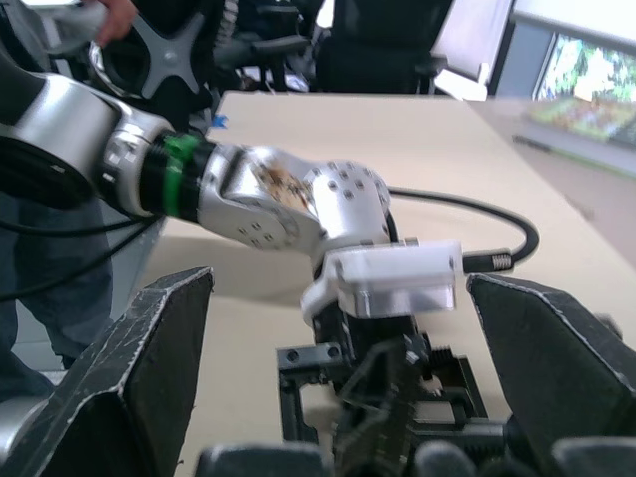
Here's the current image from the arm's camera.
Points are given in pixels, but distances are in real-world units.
* **point-to-point distance the point at column 168, row 124–the point at column 321, row 291:** 152 millimetres.
* **viewer distance to the point at column 347, row 269:** 142 millimetres.
* **the point at column 321, row 291 depth:** 192 millimetres.
* **nearer to lens (the point at column 293, row 392 / the point at column 561, row 31):** The point at column 293, row 392.
* **the point at column 551, row 174 distance from viewpoint:** 439 millimetres.
